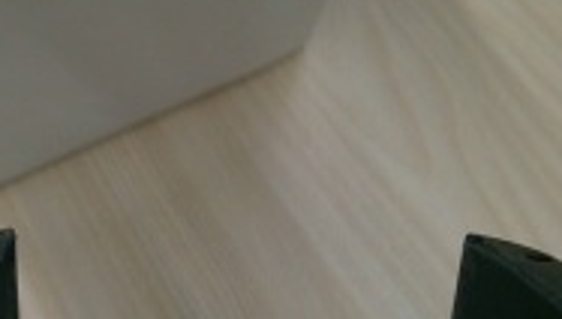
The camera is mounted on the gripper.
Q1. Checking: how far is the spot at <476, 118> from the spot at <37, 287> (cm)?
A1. 17.1 cm

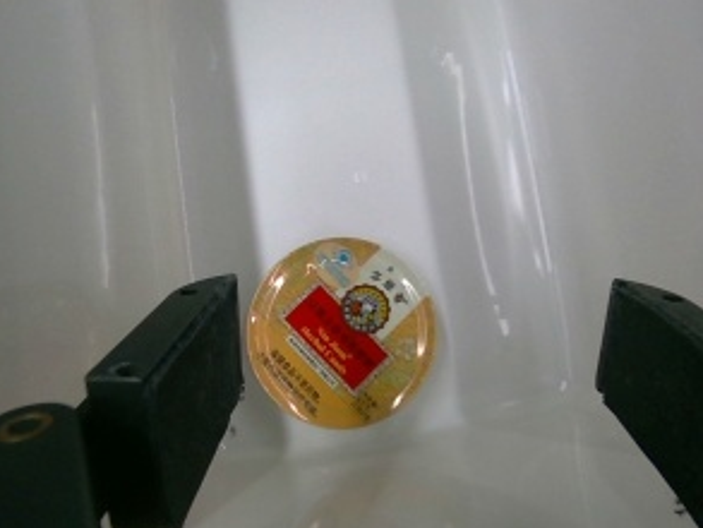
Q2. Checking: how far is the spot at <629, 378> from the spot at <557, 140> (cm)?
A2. 15.4 cm

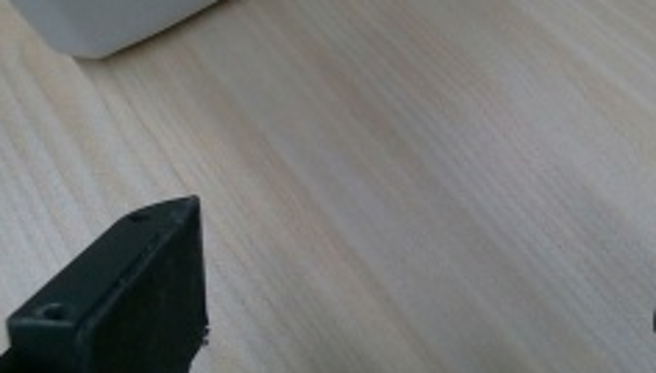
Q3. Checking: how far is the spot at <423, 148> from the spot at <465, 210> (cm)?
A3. 2.0 cm

